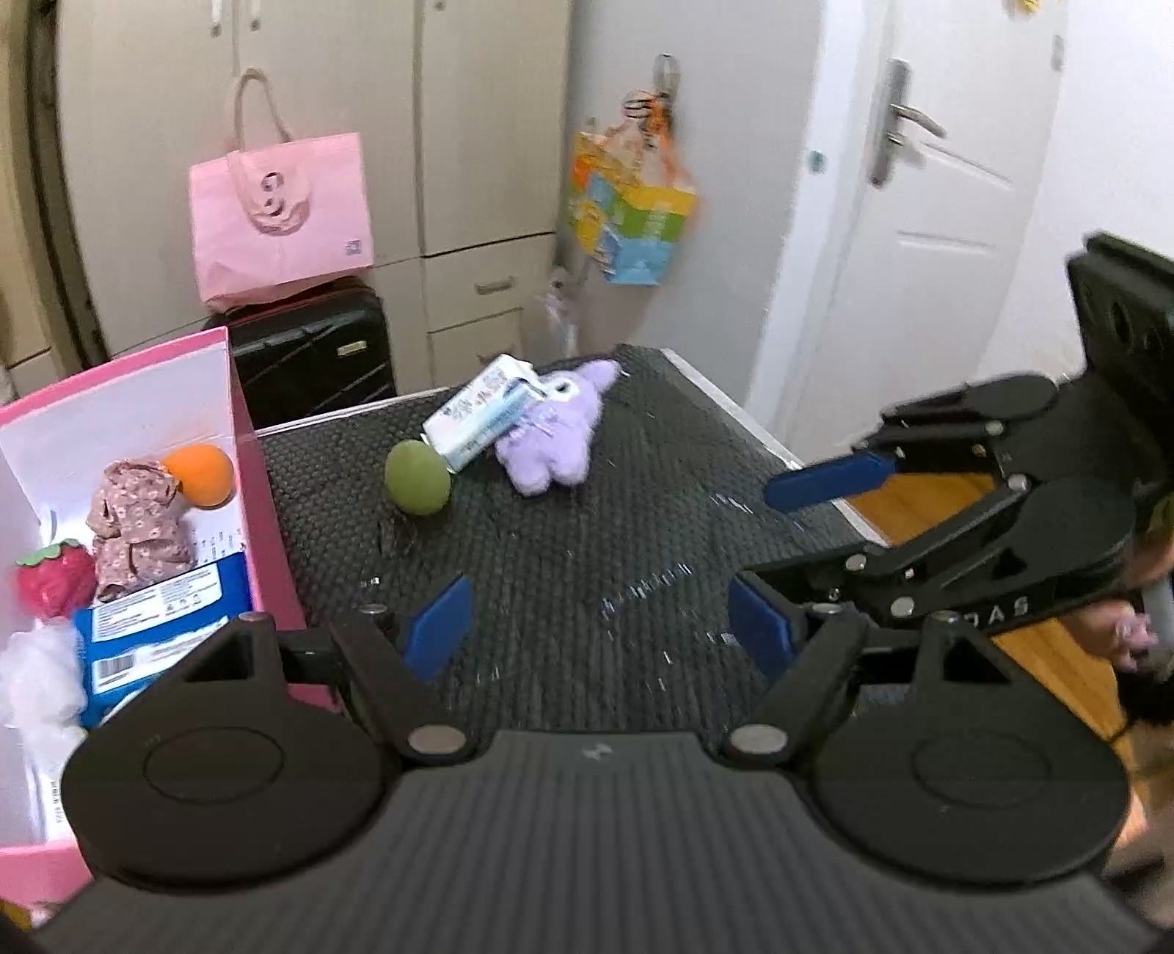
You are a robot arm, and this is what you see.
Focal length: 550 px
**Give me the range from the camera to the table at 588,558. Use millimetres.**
Close to 316 mm.

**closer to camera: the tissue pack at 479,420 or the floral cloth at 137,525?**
The floral cloth is closer to the camera.

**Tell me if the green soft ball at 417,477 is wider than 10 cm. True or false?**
False.

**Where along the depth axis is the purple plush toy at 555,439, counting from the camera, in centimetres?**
Depth: 34.6 cm.

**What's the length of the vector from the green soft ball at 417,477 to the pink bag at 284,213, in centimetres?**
They're about 73.7 cm apart.

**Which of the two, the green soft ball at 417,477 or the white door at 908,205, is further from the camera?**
The farther one is the white door.

